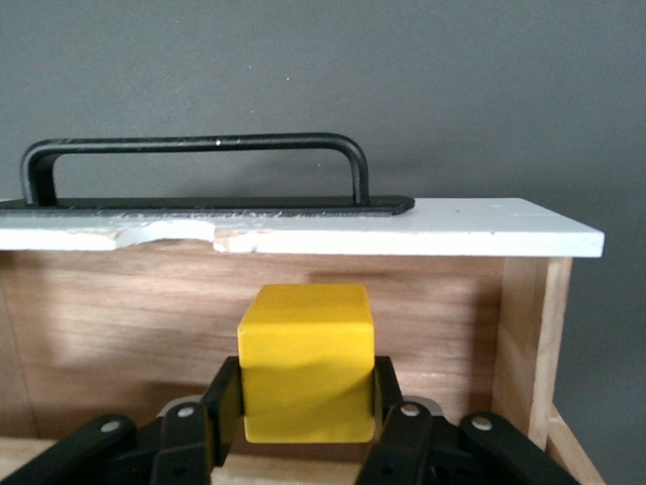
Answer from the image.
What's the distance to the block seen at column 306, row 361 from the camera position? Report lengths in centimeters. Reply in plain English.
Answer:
The camera sees the block seen at column 306, row 361 at a depth of 14.4 cm.
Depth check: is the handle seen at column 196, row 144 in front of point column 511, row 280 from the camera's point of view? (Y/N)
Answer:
Y.
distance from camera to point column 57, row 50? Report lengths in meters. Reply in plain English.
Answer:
Relative to the camera, point column 57, row 50 sits at a depth of 0.307 m.
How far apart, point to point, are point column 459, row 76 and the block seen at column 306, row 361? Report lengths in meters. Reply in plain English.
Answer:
A straight line from point column 459, row 76 to the block seen at column 306, row 361 would be 0.248 m long.
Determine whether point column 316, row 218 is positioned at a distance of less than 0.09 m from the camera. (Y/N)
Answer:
N.
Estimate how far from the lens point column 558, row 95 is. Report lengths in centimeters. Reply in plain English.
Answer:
Point column 558, row 95 sits 29.0 cm from the camera.
